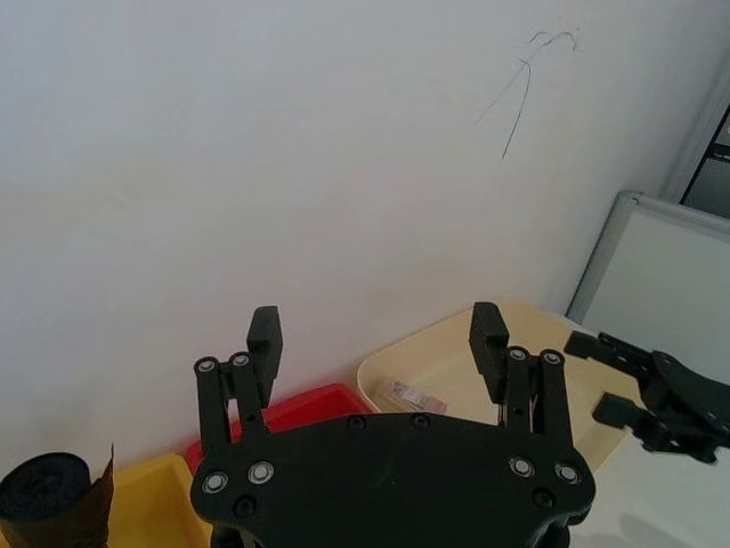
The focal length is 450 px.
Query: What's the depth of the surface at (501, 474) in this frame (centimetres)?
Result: 9.9 cm
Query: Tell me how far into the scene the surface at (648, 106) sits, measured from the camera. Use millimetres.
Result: 739 mm
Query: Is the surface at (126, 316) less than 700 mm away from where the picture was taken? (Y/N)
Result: Y
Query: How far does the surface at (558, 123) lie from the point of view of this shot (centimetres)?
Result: 59.2 cm
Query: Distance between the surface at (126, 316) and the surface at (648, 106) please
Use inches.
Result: 32.6 in
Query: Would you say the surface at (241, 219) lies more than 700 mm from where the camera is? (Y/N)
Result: N
